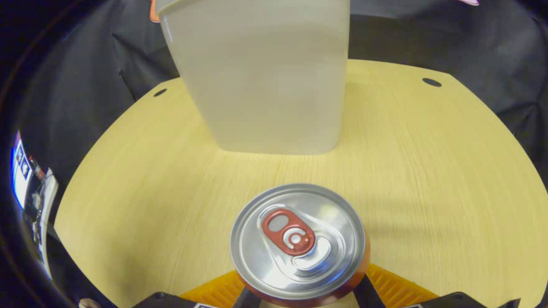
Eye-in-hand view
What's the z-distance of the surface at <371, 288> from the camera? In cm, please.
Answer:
7.7 cm
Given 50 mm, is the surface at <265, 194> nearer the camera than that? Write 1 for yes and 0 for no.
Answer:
0
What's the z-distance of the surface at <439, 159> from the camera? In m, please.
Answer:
0.195 m
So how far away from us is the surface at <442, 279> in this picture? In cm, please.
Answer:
9.4 cm
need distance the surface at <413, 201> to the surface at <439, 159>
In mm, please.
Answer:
92 mm
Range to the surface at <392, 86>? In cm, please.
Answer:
35.1 cm
